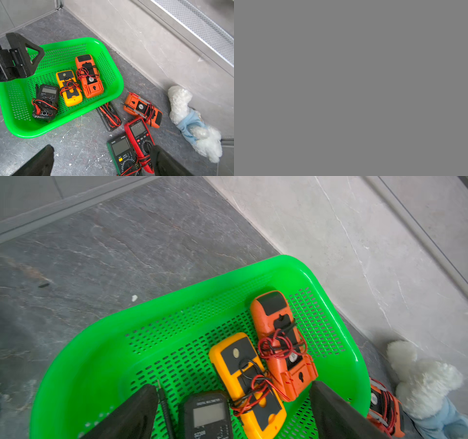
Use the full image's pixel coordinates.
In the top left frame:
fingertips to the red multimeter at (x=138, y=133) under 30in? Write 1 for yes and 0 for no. 1
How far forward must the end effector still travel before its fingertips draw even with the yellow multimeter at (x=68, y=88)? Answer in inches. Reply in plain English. Something like 11.0in.
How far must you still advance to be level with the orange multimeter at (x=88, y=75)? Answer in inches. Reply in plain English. I'd say 12.7in.
